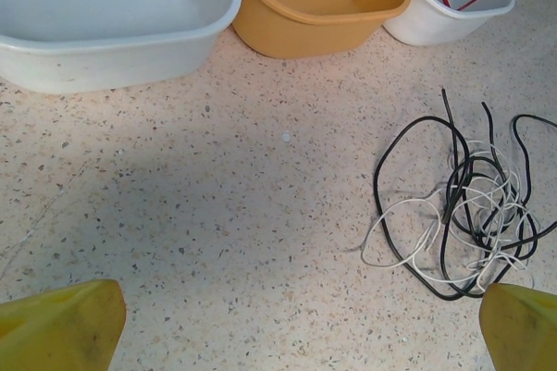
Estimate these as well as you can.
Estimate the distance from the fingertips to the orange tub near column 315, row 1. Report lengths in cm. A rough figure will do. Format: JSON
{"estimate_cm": 33}
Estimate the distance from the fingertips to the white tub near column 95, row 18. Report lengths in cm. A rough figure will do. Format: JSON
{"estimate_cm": 26}
